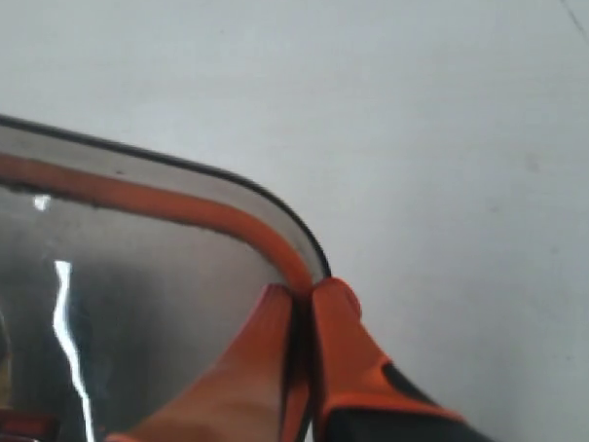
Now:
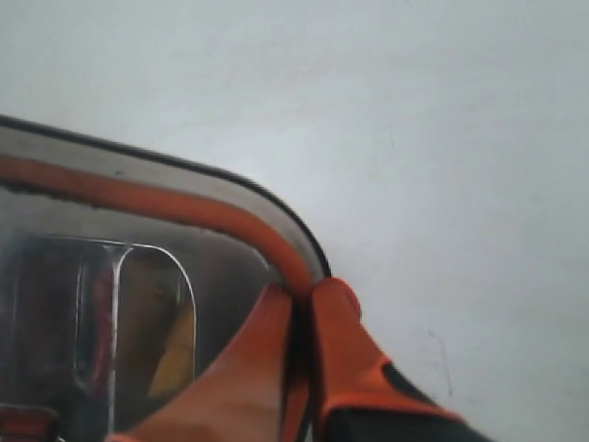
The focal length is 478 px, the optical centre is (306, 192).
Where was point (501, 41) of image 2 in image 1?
[294, 77]
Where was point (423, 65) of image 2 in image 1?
[230, 96]
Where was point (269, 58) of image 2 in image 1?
[89, 83]
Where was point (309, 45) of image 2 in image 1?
[127, 71]
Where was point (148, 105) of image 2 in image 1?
out of view
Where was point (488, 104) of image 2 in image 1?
[285, 133]
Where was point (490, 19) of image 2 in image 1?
[284, 57]
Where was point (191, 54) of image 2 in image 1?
[9, 75]
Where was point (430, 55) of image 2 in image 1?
[237, 86]
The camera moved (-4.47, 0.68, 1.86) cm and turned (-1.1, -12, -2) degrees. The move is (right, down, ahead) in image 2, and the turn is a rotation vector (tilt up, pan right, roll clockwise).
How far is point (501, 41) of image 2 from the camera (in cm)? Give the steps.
In image 1: (294, 77)
Lens distortion: small
With the camera's turn undone = (294, 77) rotated by (1.1, 12, 2) degrees = (400, 66)
Disparity in x = 400 − 501 = -101 px
Pixels from centre = 400 − 306 = 94 px
Depth = (focal length × move right − pixels from centre × move ahead) ÷ disparity = (478 × (-4.47) − 94 × 1.86) ÷ (-101) = (-2136.66 − 174.84) ÷ (-101) = -2311.5 ÷ (-101) = 22.9 cm
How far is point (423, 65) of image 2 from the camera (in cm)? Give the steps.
In image 1: (230, 96)
Lens distortion: small
With the camera's turn undone = (230, 96) rotated by (1.1, 12, 2) degrees = (334, 87)
Disparity in x = 334 − 423 = -89 px
Pixels from centre = 334 − 306 = 28 px
Depth = (focal length × move right − pixels from centre × move ahead) ÷ disparity = (478 × (-4.47) − 28 × 1.86) ÷ (-89) = (-2136.66 − 52.08) ÷ (-89) = -2188.74 ÷ (-89) = 24.6 cm
